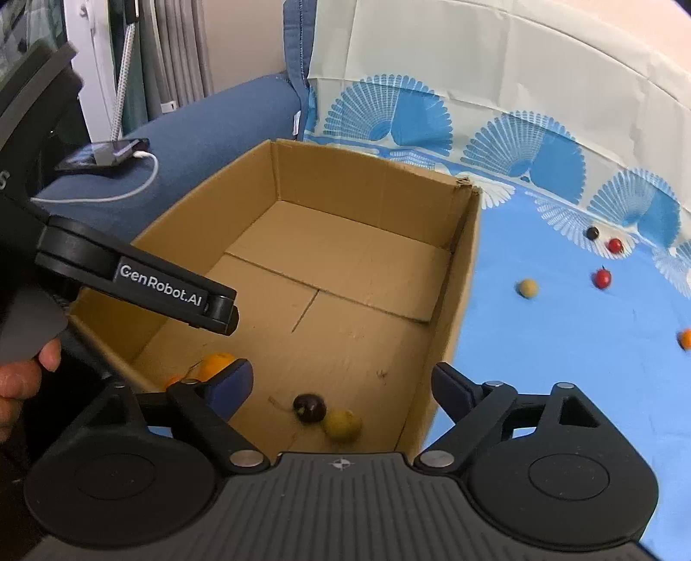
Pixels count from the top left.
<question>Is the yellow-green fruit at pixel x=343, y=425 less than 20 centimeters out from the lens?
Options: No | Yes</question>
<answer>No</answer>
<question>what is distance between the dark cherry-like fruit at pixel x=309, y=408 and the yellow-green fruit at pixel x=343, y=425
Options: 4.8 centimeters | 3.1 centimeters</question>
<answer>3.1 centimeters</answer>
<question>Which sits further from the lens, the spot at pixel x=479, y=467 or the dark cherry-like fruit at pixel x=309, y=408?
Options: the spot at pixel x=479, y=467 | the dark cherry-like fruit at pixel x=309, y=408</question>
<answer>the dark cherry-like fruit at pixel x=309, y=408</answer>
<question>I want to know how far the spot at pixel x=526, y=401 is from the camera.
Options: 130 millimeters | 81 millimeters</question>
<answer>81 millimeters</answer>
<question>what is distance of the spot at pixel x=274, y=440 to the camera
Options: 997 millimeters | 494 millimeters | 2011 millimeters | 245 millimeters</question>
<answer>245 millimeters</answer>
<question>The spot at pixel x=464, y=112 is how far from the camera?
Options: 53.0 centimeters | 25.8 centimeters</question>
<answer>53.0 centimeters</answer>
